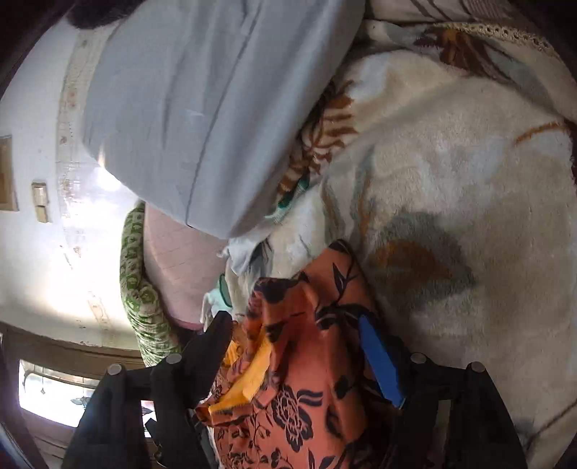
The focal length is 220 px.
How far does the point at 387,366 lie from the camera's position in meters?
0.073

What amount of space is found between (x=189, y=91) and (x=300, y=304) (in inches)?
7.43

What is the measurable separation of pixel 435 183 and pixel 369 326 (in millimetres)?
84

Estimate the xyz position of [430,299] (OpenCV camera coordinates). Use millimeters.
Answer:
(74, 24, 101)

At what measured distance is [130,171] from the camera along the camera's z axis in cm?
18.6

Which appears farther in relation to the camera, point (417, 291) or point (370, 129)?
point (370, 129)

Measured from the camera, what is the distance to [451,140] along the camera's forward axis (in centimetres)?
8.7

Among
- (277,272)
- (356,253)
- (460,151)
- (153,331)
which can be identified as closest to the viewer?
(460,151)

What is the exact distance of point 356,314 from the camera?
12.6cm

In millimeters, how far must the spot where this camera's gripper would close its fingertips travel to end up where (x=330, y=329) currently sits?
24

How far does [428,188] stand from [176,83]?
209 millimetres

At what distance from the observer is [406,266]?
11.5 cm

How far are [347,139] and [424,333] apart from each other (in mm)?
153

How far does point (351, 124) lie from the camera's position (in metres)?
0.152

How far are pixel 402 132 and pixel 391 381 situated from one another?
0.135 metres

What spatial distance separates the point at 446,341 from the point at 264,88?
18.8 cm

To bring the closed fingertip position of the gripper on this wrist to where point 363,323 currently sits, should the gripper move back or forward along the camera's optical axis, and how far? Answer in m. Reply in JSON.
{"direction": "back", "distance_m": 0.027}

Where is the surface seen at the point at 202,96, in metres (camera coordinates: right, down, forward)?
(-0.069, -0.121, 0.128)

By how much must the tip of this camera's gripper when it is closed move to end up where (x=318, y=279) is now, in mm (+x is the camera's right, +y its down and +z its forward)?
(17, -19, 21)

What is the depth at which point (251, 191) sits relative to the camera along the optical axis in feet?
0.534

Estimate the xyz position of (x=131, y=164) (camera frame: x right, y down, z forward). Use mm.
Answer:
(-179, -99, 182)

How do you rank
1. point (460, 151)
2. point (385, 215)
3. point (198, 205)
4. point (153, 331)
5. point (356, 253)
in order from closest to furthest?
point (460, 151) < point (385, 215) < point (356, 253) < point (198, 205) < point (153, 331)

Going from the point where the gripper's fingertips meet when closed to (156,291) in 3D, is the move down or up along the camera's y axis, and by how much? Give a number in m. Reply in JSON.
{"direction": "down", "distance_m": 0.057}

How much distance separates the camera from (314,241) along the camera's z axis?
19.7 cm

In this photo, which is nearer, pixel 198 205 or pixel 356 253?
pixel 356 253

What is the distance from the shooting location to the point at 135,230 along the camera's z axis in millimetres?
517

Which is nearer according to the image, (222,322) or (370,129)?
(222,322)
